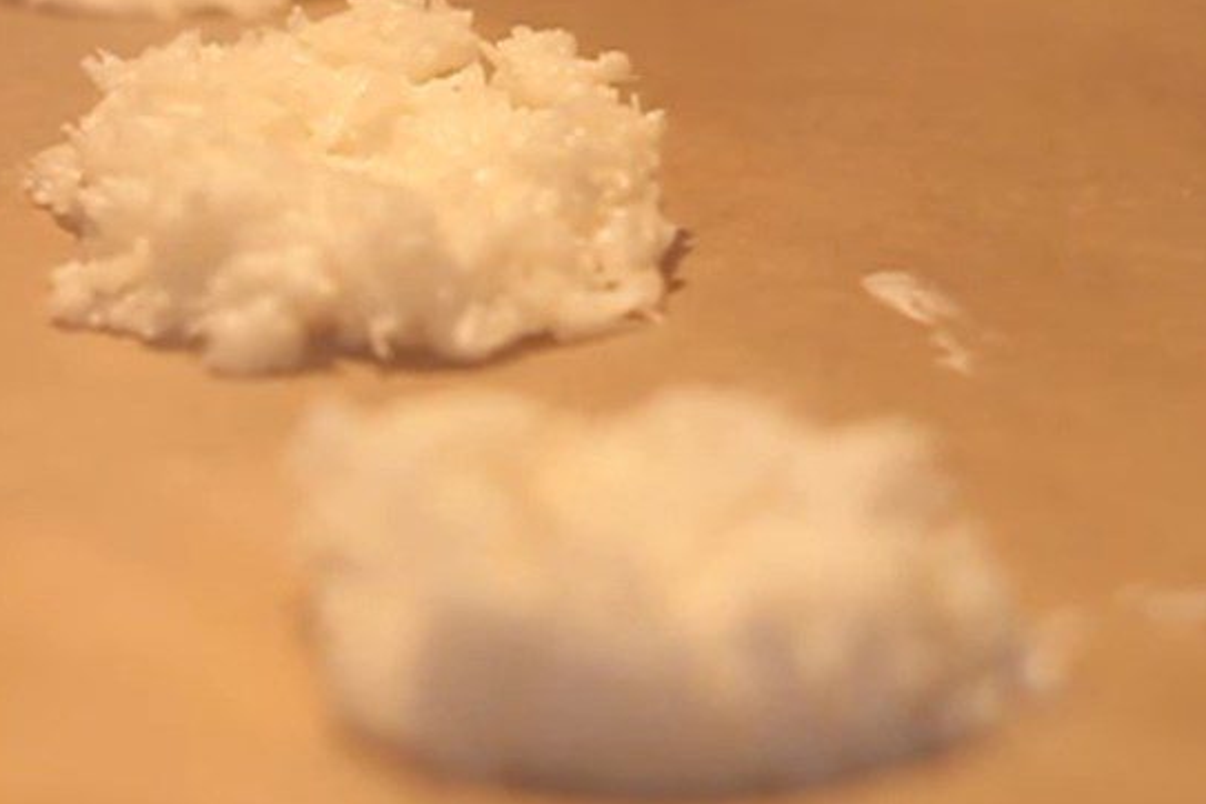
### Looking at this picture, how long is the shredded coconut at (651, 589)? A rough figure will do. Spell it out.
Five centimetres

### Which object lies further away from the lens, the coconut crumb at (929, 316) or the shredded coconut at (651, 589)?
The coconut crumb

